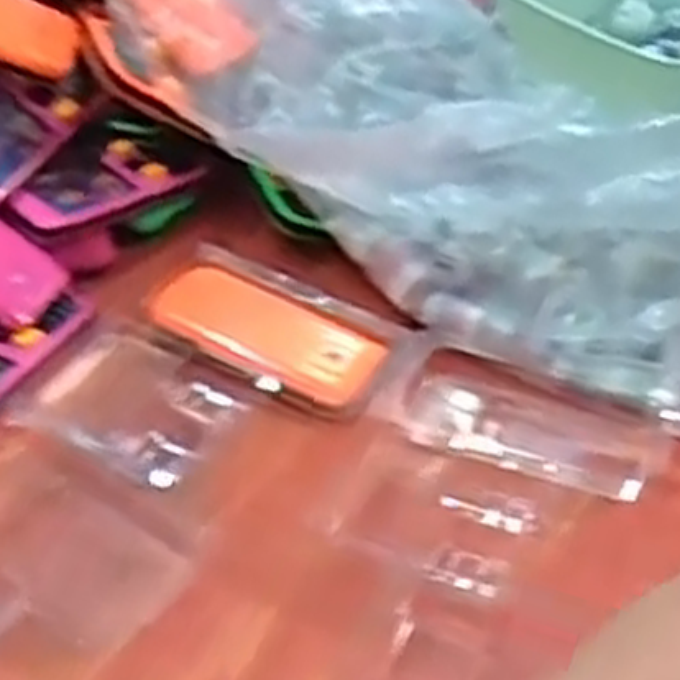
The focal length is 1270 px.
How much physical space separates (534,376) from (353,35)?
0.648ft

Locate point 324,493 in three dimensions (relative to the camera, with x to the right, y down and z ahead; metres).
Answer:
(-0.005, 0.061, 0.528)

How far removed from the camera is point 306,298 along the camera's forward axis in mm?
607

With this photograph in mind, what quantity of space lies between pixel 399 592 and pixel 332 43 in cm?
28.1

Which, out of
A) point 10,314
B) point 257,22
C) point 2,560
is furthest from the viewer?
point 257,22

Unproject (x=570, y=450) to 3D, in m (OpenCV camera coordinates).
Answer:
(0.100, 0.048, 0.551)

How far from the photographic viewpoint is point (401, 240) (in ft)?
1.955

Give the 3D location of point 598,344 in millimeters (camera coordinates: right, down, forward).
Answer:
(114, 2, 556)

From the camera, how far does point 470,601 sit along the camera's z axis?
48.9cm

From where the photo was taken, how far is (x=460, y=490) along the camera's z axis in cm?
53.0

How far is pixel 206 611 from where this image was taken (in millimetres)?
496

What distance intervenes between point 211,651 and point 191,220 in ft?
0.801

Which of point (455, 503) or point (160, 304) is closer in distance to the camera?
point (455, 503)

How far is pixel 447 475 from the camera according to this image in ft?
1.759

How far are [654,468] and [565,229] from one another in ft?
0.367

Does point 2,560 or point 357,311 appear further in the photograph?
point 357,311

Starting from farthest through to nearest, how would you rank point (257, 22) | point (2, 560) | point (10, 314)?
point (257, 22)
point (10, 314)
point (2, 560)

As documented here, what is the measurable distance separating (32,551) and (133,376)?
0.092 meters

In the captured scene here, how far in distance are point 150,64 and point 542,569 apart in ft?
0.998

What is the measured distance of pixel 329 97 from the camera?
0.630 meters

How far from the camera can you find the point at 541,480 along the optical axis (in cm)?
53.7

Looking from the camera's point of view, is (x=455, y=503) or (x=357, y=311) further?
(x=357, y=311)

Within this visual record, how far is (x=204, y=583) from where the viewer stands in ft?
1.651
